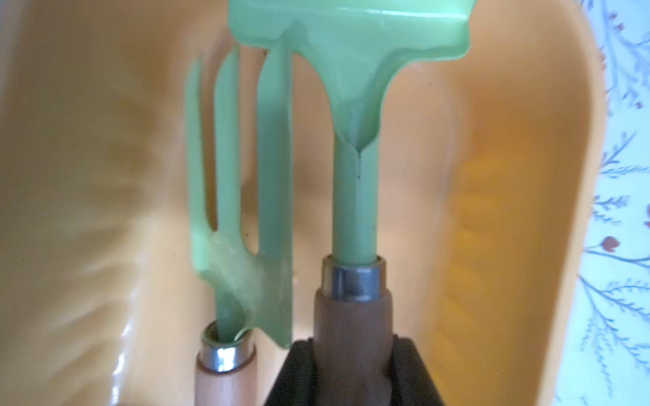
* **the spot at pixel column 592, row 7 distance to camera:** 5.8 inches
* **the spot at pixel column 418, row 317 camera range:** 5.9 inches
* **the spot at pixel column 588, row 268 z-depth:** 6.1 inches
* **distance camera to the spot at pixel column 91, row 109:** 4.0 inches
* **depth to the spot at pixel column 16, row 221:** 3.5 inches
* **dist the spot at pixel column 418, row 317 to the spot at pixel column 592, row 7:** 7.1 inches
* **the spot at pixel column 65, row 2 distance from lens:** 3.3 inches
